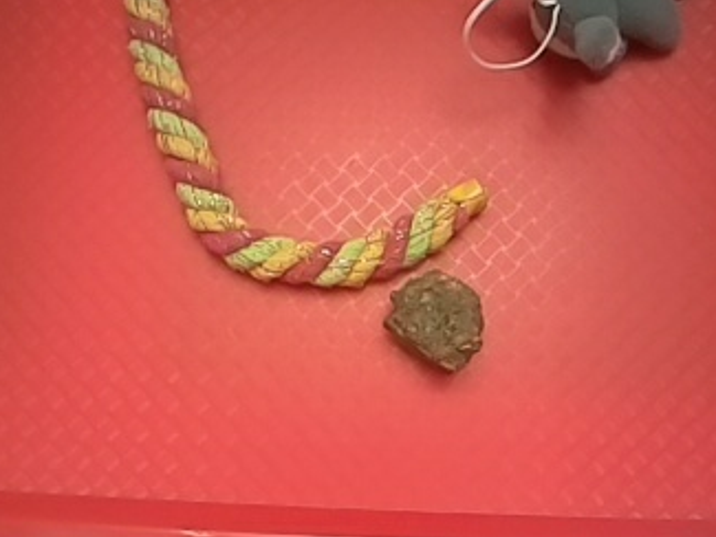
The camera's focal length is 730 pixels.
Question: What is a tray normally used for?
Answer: A tray is normally used for holding or carrying things.

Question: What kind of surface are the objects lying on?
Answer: They are lying on a red surface with a woven-looking texture.

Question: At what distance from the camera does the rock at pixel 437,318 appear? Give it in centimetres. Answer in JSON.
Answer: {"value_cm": 26}

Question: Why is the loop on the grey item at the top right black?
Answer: It isn't black; the loop is white.

